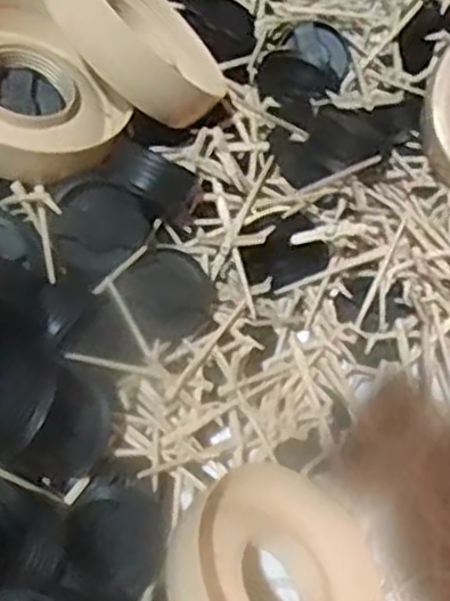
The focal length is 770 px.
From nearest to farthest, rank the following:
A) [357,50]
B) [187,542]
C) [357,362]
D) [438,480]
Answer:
[187,542], [438,480], [357,362], [357,50]

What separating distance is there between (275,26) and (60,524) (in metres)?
0.499

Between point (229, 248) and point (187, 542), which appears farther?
point (229, 248)

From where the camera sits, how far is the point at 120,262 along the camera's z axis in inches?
22.64

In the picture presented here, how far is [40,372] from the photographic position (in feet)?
1.683

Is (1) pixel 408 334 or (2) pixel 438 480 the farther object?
(1) pixel 408 334

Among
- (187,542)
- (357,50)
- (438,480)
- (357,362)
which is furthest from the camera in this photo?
(357,50)

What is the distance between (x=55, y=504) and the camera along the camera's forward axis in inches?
19.92

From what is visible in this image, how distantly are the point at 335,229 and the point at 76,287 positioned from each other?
8.79 inches

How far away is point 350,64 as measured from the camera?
746 millimetres

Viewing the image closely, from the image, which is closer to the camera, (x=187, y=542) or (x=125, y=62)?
(x=187, y=542)

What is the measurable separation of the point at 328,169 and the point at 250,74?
13.6 centimetres

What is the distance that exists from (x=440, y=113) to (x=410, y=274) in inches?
5.06

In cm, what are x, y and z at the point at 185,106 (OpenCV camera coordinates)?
(-3.0, -14.4, 59.0)

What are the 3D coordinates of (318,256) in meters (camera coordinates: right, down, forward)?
(0.078, -0.037, 0.648)

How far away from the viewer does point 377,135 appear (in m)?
0.646

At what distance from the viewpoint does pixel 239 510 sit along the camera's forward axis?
527 millimetres

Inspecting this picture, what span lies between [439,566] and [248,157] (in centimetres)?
36.1

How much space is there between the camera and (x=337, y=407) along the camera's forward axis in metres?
0.608

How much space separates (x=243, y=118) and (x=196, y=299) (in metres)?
0.177

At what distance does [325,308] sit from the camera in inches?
25.02

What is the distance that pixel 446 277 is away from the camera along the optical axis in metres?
0.632

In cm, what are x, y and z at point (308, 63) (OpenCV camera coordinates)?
(7.8, -22.1, 74.2)
